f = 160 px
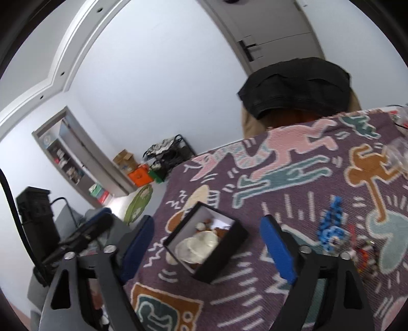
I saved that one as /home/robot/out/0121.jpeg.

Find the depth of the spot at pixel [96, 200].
2.94m from the camera.

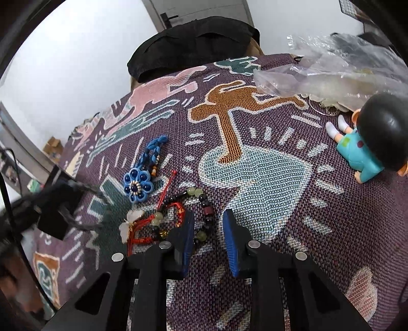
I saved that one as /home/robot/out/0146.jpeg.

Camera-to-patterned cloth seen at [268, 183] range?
The camera is 0.13m from the patterned cloth seen at [268, 183].

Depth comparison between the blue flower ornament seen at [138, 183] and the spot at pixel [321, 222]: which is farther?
That would be the blue flower ornament seen at [138, 183].

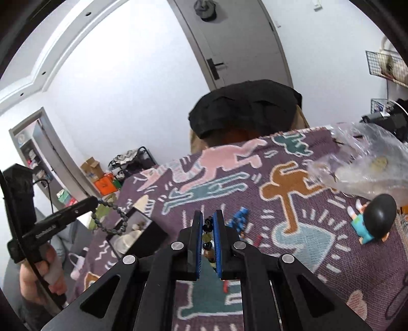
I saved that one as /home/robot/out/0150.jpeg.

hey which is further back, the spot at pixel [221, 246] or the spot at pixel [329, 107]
Farther: the spot at pixel [329, 107]

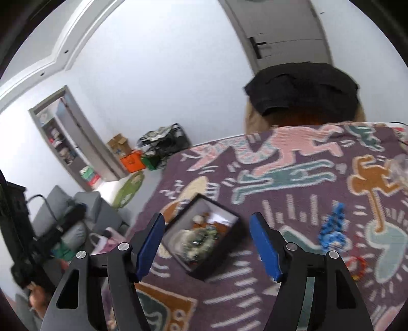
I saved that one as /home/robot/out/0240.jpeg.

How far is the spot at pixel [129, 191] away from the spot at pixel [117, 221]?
Close to 0.81m.

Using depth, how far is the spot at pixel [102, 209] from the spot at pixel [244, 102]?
Around 1.81m.

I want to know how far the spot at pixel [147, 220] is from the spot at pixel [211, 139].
It's about 1.69m.

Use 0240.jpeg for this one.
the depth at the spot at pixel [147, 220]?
Depth: 0.37m.

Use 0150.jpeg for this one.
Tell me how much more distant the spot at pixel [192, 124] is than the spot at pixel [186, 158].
The spot at pixel [192, 124] sits 0.13m further back.

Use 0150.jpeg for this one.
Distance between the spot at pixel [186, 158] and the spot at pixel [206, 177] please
About 0.12m apart.

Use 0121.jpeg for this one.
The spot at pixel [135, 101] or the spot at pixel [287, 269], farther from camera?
Farther: the spot at pixel [135, 101]

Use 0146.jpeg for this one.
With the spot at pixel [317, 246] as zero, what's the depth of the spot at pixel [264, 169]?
Around 0.05m deeper.

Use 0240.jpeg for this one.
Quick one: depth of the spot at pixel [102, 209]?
Somewhere near 1.25m.

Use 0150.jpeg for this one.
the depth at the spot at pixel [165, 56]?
The depth is 1.24m.

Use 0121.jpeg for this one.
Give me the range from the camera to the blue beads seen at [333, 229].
Looks like 0.16m.

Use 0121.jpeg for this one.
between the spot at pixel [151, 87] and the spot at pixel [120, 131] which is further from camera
It would be the spot at pixel [120, 131].

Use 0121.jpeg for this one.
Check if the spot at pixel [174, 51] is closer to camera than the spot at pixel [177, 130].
yes

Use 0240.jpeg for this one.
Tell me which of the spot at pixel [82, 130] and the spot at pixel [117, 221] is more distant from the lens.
It's the spot at pixel [82, 130].

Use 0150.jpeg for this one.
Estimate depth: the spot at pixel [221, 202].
Estimated at 0.35m.

